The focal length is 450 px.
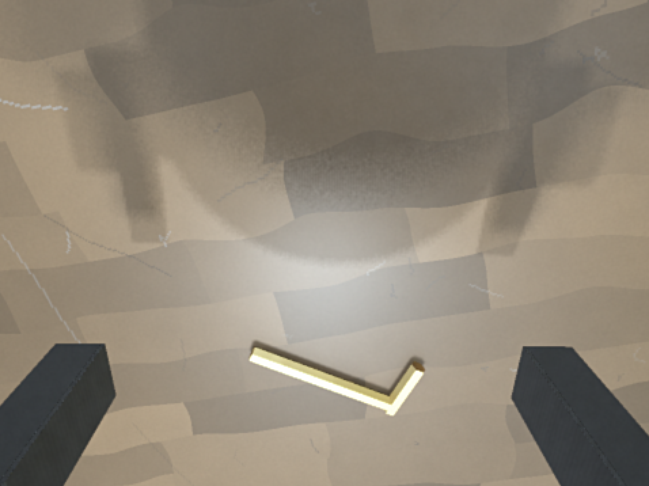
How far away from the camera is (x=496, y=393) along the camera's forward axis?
0.466ft

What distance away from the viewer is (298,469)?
0.523 ft

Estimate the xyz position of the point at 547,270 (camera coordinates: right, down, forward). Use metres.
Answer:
(0.061, 0.008, 0.123)

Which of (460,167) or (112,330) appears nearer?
(460,167)

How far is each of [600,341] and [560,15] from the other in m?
0.09

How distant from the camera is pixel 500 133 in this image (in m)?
0.11

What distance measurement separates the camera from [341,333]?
13.3 centimetres

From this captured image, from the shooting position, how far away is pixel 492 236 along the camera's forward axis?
0.390ft

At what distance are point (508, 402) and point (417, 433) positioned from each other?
3.1 cm

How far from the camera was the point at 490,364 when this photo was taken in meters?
0.14

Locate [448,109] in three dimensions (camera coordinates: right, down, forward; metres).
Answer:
(0.029, -0.031, 0.105)

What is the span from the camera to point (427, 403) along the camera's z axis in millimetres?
145

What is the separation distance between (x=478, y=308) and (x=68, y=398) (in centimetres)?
10.3

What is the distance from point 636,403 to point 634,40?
0.11 metres

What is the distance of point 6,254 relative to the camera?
0.408ft

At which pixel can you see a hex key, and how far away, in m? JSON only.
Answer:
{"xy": [341, 383], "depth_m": 0.138}
